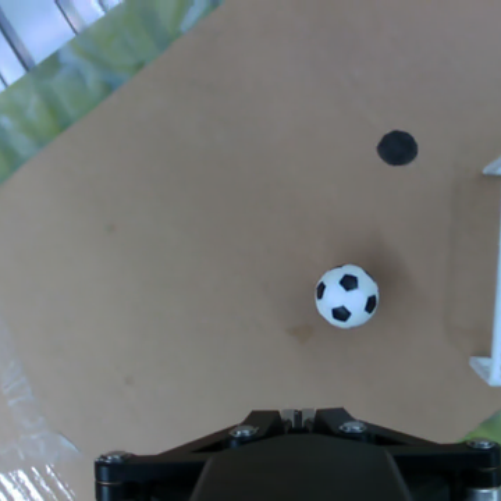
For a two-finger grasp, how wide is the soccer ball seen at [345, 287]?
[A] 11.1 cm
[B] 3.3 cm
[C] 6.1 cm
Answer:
B
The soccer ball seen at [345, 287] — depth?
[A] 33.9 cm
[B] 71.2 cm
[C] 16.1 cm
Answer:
A
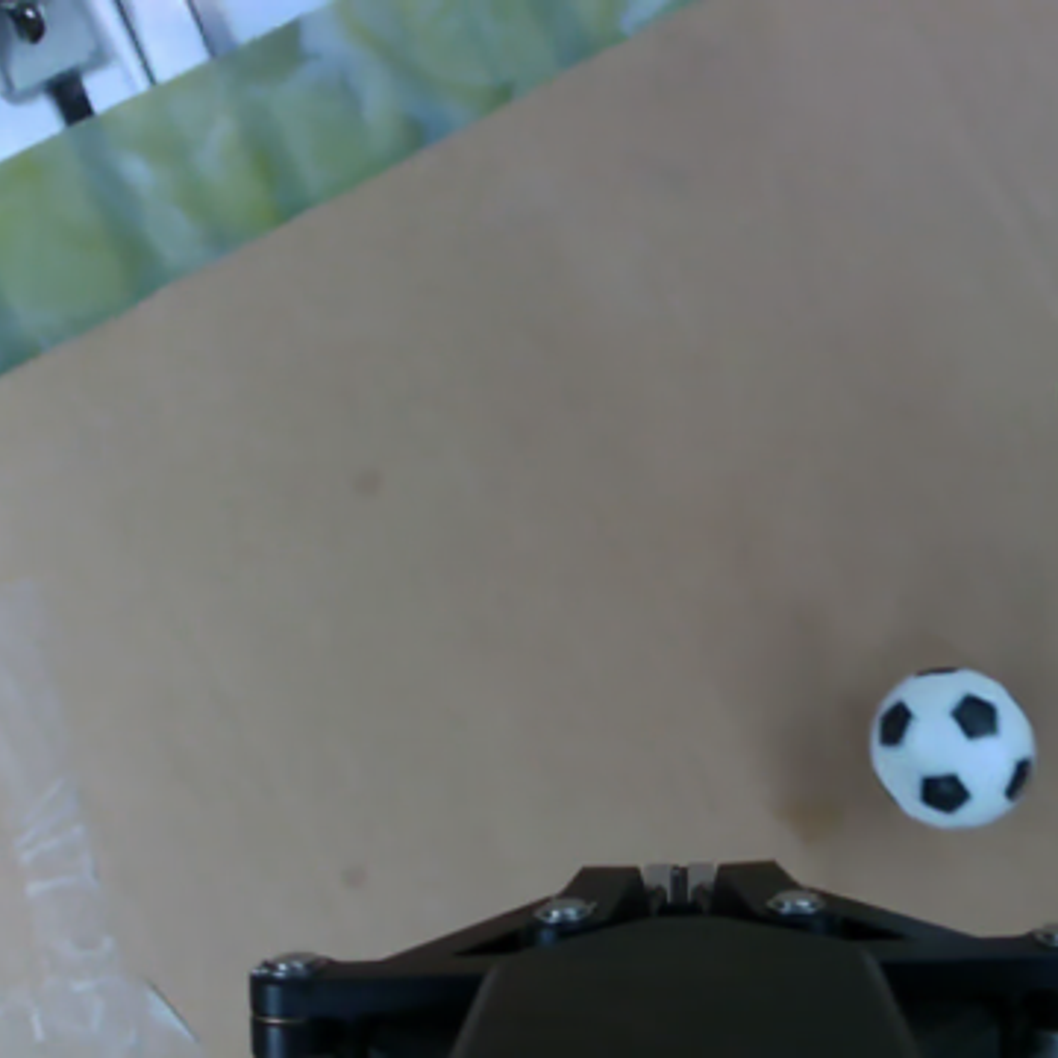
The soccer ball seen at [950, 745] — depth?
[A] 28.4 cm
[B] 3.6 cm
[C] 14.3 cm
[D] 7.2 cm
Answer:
A
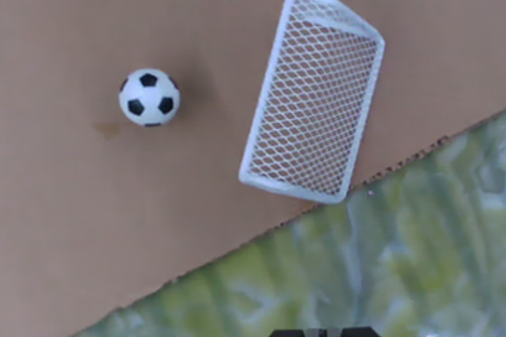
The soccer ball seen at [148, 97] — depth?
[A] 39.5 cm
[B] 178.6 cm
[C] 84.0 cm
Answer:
A
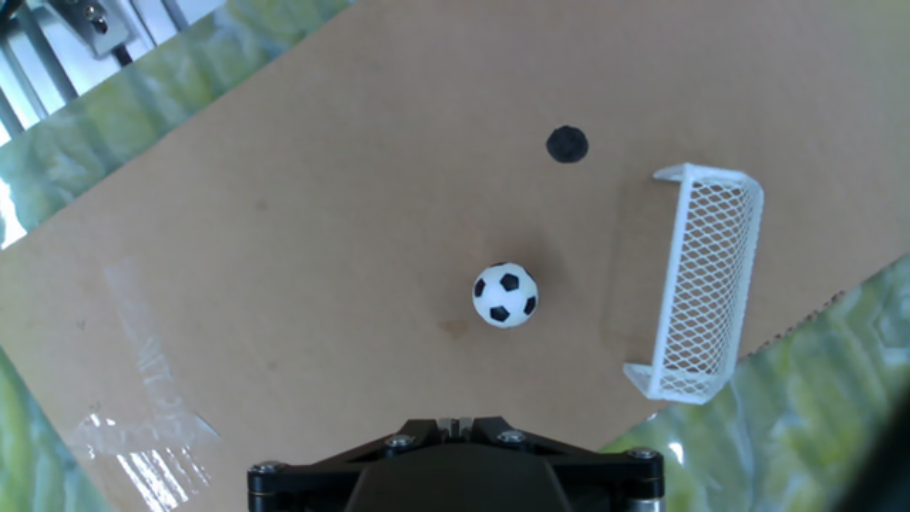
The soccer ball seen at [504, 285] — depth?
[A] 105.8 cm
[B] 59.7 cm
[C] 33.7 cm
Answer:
C
